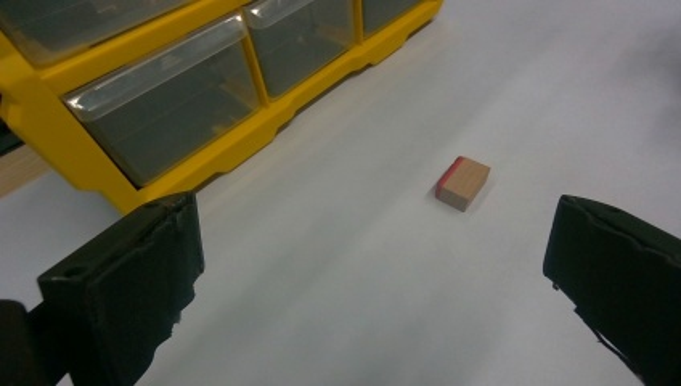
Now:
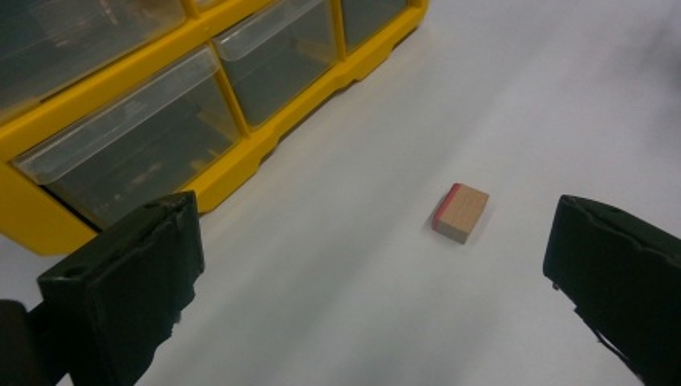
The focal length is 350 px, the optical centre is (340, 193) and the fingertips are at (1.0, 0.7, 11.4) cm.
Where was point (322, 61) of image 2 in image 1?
[339, 44]
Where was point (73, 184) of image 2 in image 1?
[110, 127]
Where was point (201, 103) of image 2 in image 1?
[225, 75]
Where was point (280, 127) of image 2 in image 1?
[297, 101]
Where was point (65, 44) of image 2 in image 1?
[107, 9]
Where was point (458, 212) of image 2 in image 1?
[460, 181]
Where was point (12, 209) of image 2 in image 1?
[57, 140]
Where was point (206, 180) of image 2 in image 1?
[225, 143]
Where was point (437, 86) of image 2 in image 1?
[448, 73]
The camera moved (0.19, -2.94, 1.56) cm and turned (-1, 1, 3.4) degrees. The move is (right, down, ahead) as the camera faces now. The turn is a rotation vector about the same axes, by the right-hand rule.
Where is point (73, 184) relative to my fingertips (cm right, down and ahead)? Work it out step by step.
In image 1: (110, 127)
Lens distortion: small
Corrected for the turn = (110, 127) rotated by (1, -1, -3.4) degrees = (97, 134)
Disparity in y = 134 − 184 = -50 px
Pixels from centre = 134 − 193 = -59 px
Depth = (focal length × move down − pixels from centre × move ahead) ÷ disparity = (350 × (-2.94) − (-59) × 1.56) ÷ (-50) = (-1029 − (-92.04)) ÷ (-50) = -936.96 ÷ (-50) = 18.7 cm
Right of the camera ≈ -14.5 cm
Down from the camera ≈ -0.5 cm
From the fingertips = (right, down, depth) − fingertips = (-14.5, -0.5, 18.7) − (1.0, 0.7, 11.4) = (-15.5, -1.2, 7.3) cm
If I closed now, would that point be between the fingertips? no
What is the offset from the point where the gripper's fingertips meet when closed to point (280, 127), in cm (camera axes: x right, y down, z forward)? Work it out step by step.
In image 1: (297, 101)
Lens distortion: small
Corrected for the turn = (297, 101) rotated by (1, -1, -3.4) degrees = (285, 97)
Disparity in y = 97 − 127 = -30 px
Pixels from centre = 97 − 193 = -96 px
Depth = (focal length × move down − pixels from centre × move ahead) ÷ disparity = (350 × (-2.94) − (-96) × 1.56) ÷ (-30) = (-1029 − (-149.76)) ÷ (-30) = -879.24 ÷ (-30) = 29.3 cm
Right of the camera = (x − centre x) × depth ÷ focal length = (280 − 340) × 29.3 ÷ 350 = -5.0 cm
Down from the camera = (y − centre y) × depth ÷ focal length = (127 − 193) × 29.3 ÷ 350 = -5.5 cm
From the fingertips = (right, down, depth) − fingertips = (-5.0, -5.5, 29.3) − (1.0, 0.7, 11.4) = (-6.0, -6.2, 17.9) cm
If I closed now, would that point be between the fingertips? no
